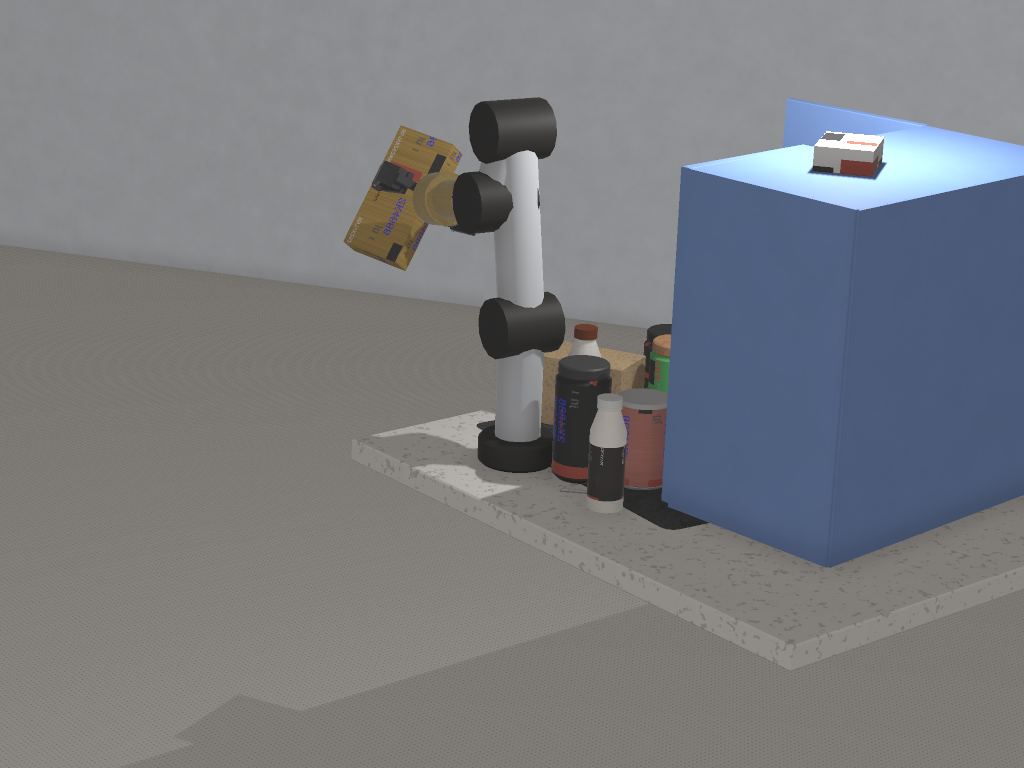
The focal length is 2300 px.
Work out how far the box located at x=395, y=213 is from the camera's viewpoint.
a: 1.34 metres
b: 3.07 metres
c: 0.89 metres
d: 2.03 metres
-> b
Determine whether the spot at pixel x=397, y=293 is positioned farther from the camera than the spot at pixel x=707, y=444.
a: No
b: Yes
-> b
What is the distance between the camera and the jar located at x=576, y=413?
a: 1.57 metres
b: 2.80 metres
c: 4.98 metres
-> b
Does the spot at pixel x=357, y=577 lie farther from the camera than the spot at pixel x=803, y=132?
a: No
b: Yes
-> b
